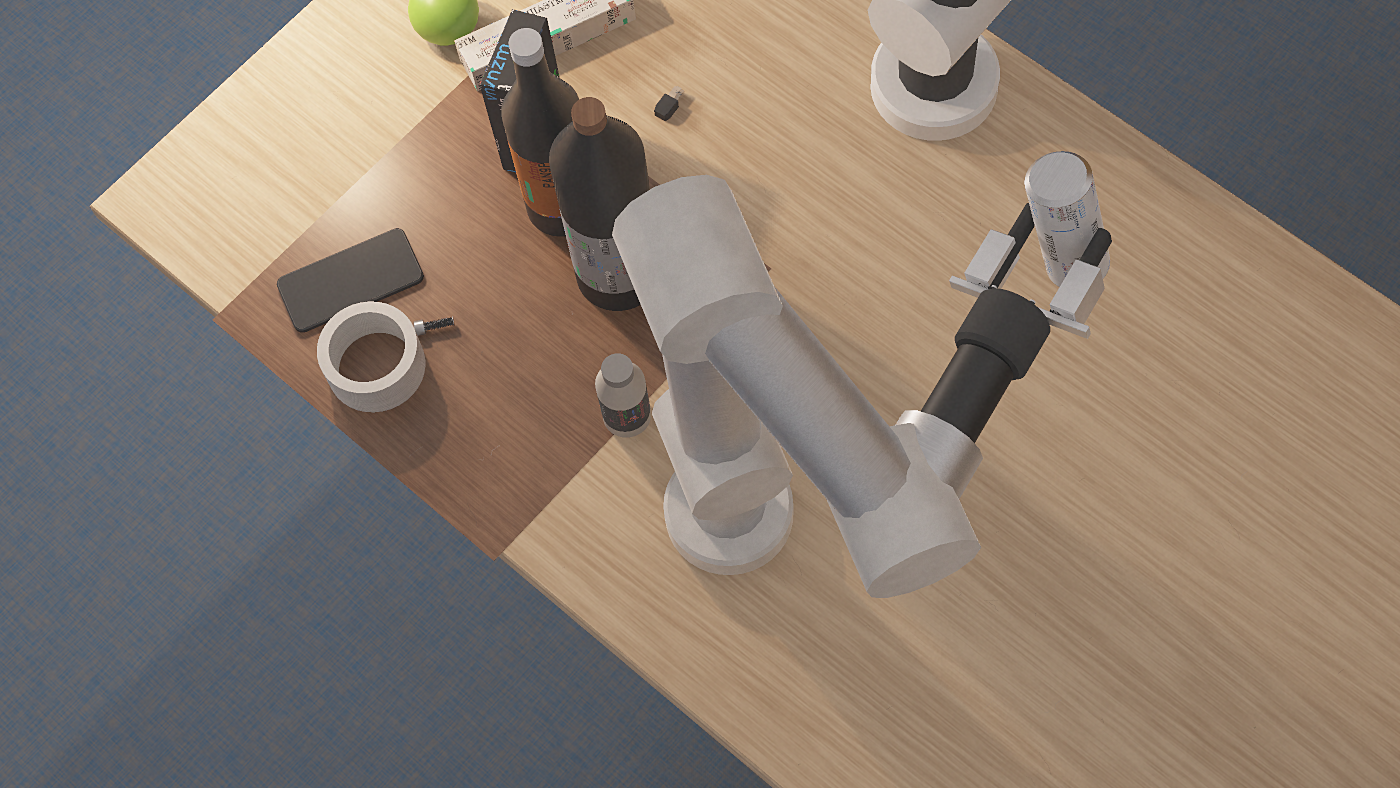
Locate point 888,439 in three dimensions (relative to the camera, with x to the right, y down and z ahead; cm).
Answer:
(14.1, 3.4, 151.1)

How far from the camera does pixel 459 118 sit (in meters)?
2.140

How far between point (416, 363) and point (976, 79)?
0.645 meters

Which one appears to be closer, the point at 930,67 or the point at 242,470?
the point at 930,67

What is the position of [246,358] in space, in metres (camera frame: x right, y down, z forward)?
(-0.648, -0.051, 2.883)

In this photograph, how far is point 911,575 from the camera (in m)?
1.535

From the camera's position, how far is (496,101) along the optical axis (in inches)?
77.97

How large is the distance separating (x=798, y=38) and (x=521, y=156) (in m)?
0.383

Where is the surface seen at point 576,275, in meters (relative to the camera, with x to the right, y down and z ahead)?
(-0.124, -0.119, 2.022)

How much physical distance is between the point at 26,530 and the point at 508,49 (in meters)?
1.226

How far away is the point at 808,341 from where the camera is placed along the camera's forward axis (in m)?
1.477

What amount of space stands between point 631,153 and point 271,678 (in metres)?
1.170

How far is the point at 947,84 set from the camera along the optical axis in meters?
2.051

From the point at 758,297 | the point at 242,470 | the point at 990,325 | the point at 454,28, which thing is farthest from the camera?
the point at 242,470

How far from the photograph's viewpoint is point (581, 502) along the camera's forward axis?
196.0cm

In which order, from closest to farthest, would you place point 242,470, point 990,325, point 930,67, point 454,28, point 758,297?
point 758,297
point 990,325
point 930,67
point 454,28
point 242,470

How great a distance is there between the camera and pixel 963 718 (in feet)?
6.090

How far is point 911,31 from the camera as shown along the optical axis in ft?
6.405

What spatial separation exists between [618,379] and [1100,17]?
1.449m

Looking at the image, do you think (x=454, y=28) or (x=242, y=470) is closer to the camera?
(x=454, y=28)

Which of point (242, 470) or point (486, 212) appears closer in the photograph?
point (486, 212)

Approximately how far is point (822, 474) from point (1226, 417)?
62.2 centimetres

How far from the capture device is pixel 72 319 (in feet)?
9.586
